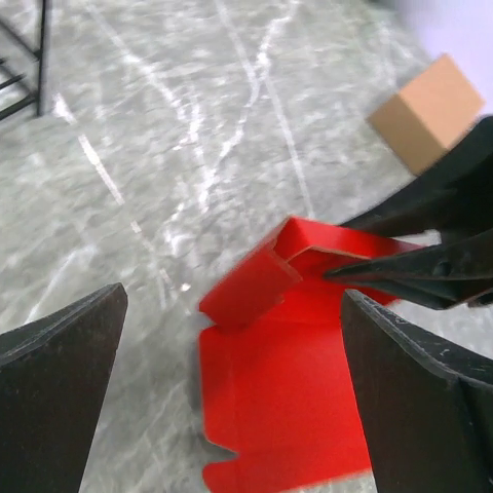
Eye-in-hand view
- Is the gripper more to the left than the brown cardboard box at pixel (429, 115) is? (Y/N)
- Y.
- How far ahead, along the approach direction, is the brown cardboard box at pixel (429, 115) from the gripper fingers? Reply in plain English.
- To be level with the brown cardboard box at pixel (429, 115), the gripper must still advance 0.335 meters.
